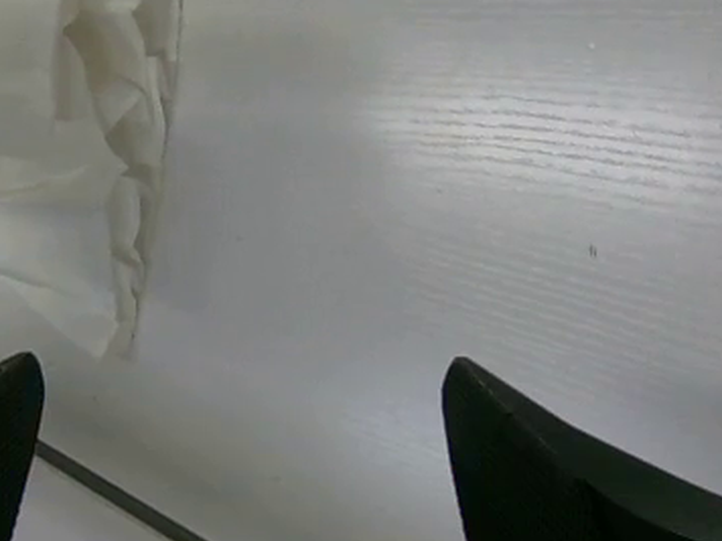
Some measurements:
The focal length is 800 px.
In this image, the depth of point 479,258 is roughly 0.327 metres.
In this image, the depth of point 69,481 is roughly 0.476 metres.
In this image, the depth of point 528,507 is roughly 0.104 metres.
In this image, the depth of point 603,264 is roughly 0.301 metres.
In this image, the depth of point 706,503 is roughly 0.086 metres.
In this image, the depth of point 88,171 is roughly 0.464 metres.
